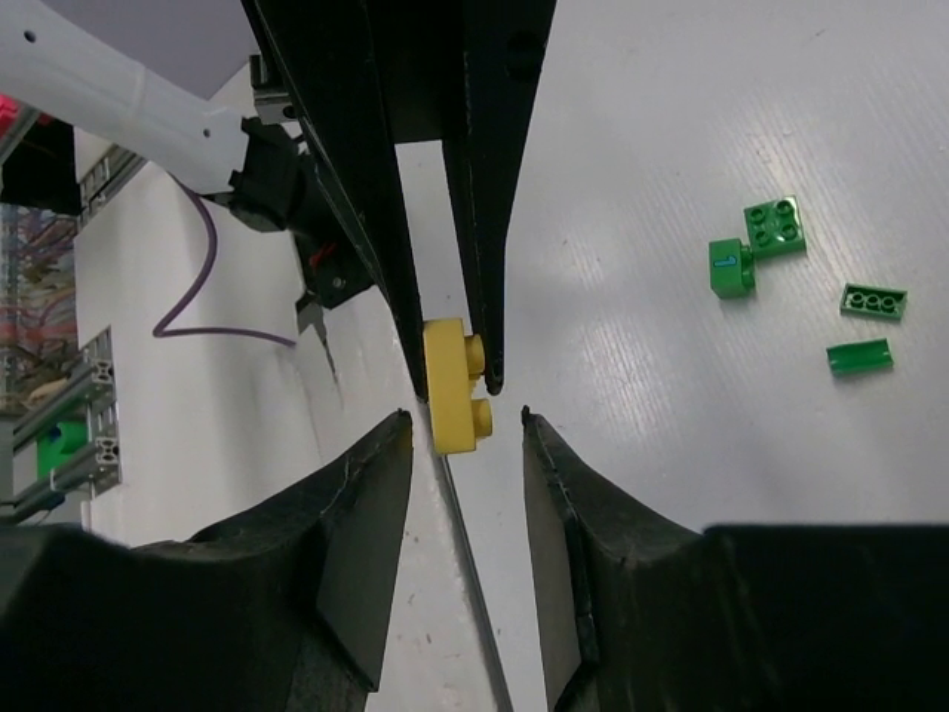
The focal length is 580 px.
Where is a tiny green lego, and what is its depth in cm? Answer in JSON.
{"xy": [730, 258], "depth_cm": 37.2}
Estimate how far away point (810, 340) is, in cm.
36.8
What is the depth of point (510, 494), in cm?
46.4
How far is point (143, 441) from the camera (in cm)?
76.9
